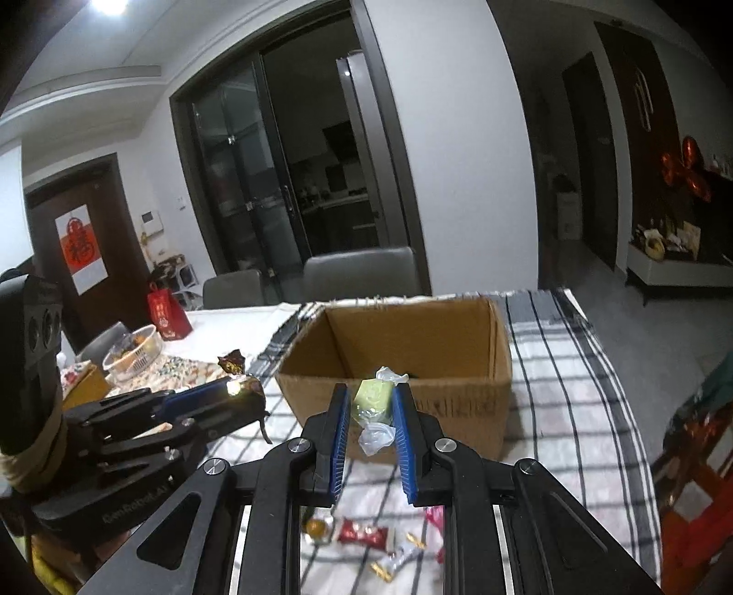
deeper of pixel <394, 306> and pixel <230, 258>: pixel <230, 258>
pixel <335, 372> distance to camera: 0.42 m
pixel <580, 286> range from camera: 1.84 m
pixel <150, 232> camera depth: 1.79 m
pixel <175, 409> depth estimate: 0.13 m
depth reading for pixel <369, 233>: 3.46 m
